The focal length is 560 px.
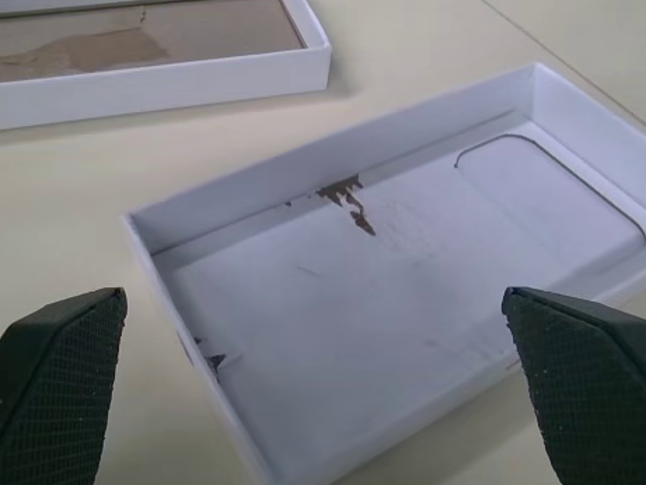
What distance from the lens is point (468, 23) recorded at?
307 millimetres

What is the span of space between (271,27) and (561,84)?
140mm

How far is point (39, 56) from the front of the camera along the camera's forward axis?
255mm

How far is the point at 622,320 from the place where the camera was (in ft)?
0.270

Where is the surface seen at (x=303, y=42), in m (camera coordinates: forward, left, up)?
(0.277, 0.010, 0.098)

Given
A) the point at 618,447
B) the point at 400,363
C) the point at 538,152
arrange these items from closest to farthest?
the point at 618,447, the point at 400,363, the point at 538,152

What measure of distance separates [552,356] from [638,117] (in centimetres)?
21.7

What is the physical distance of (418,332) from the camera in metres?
0.174

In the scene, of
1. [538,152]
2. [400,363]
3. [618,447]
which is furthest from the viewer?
[538,152]

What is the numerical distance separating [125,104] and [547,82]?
0.181m

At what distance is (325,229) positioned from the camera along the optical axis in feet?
0.657

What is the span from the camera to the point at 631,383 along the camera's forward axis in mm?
72

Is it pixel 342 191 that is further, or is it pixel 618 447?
pixel 342 191

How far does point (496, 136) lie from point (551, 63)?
73 mm

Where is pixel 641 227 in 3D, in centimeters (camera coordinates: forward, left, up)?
(21.6, -11.7, 0.5)

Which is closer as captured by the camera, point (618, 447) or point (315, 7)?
point (618, 447)

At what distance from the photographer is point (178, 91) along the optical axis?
231 millimetres

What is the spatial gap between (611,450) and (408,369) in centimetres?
9.1

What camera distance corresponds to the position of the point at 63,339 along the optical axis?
70mm

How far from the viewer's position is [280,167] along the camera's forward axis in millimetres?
202

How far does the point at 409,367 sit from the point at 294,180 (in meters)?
0.082

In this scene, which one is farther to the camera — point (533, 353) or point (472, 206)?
point (472, 206)

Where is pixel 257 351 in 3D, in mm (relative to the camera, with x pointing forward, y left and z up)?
(163, 20, -32)
